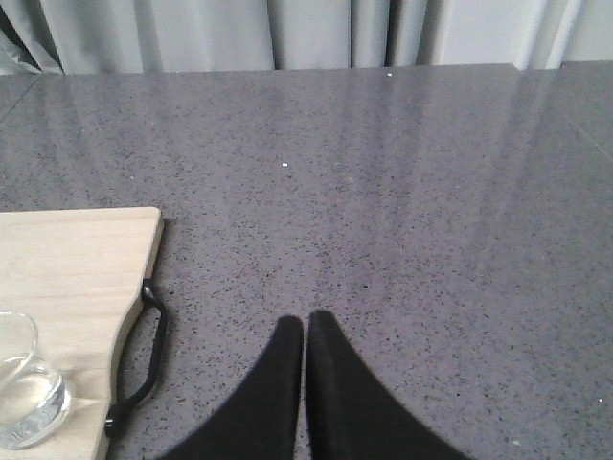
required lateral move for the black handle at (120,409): Left
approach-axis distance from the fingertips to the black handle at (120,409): 12 cm
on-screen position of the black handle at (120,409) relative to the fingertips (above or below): Below
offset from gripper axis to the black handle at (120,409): Left 11 cm, down 13 cm
